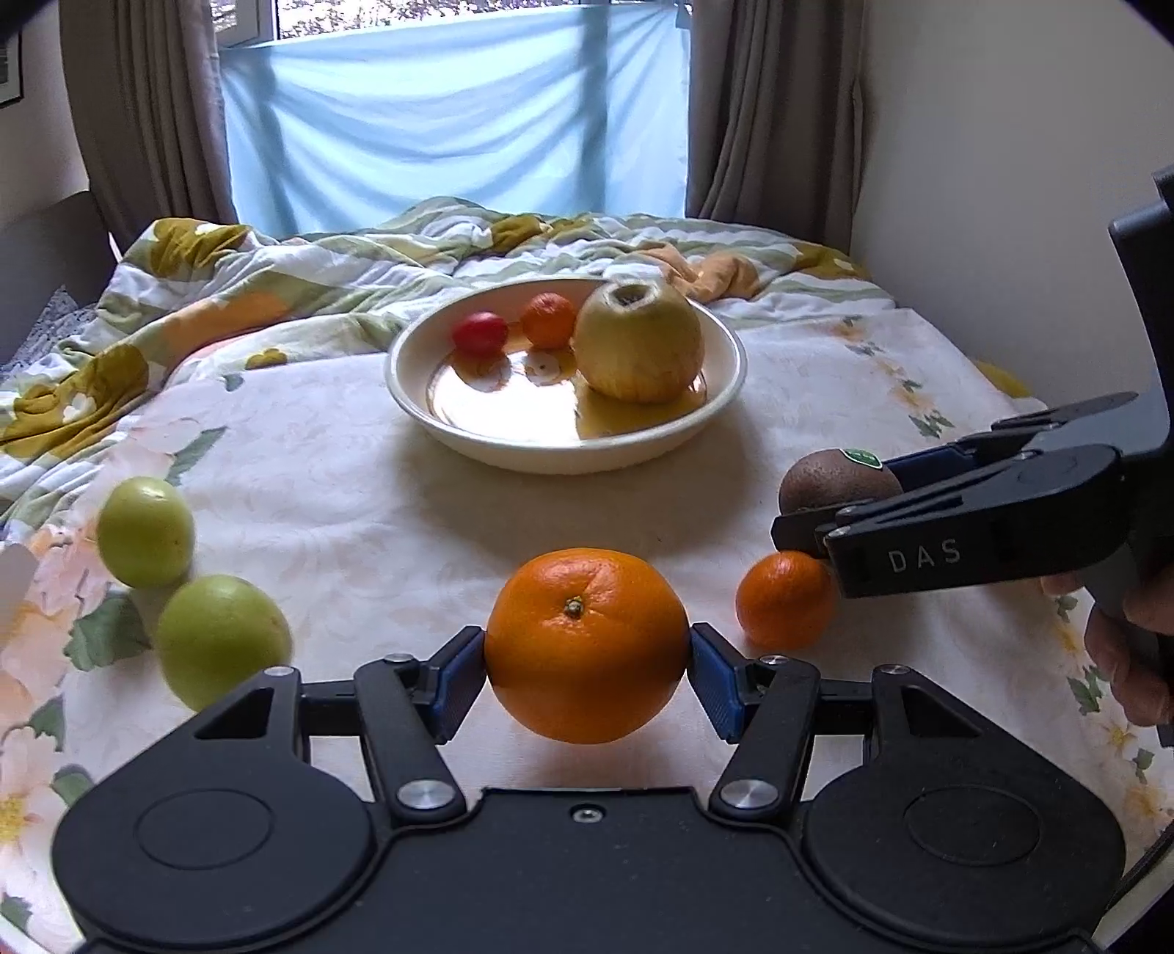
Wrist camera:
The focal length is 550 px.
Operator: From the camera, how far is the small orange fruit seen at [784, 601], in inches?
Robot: I'd estimate 7.1 in.
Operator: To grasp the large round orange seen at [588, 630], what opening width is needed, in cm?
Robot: Around 5.1 cm, I'd say.
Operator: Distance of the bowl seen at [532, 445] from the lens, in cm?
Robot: Roughly 22.0 cm from the viewpoint.
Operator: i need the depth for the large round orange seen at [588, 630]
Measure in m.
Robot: Close to 0.125 m.
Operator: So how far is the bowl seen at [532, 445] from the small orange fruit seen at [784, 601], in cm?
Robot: About 11.5 cm, straight-line.
